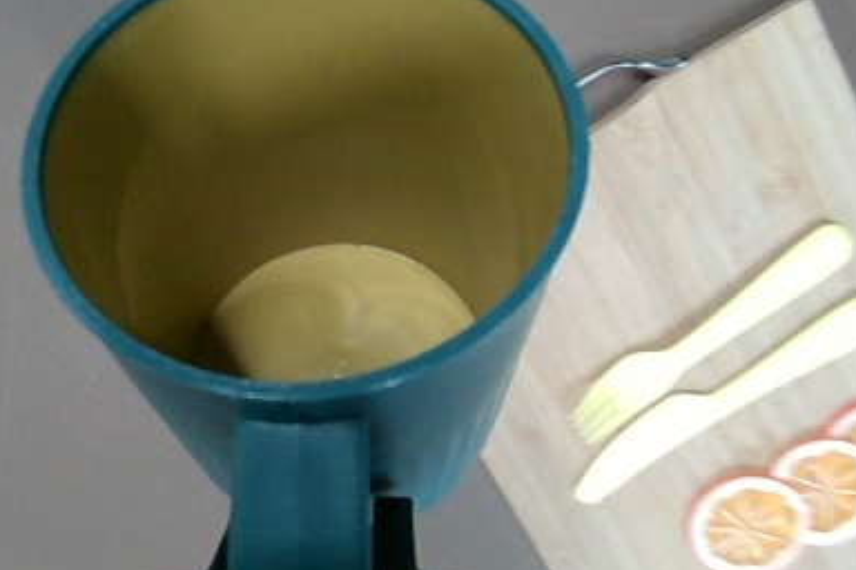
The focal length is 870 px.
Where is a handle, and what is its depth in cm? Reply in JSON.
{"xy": [828, 246], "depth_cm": 41.0}
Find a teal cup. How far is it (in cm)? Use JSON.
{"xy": [308, 156], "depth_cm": 19.2}
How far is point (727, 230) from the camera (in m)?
0.412
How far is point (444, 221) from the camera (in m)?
0.198
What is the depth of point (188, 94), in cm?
16.3
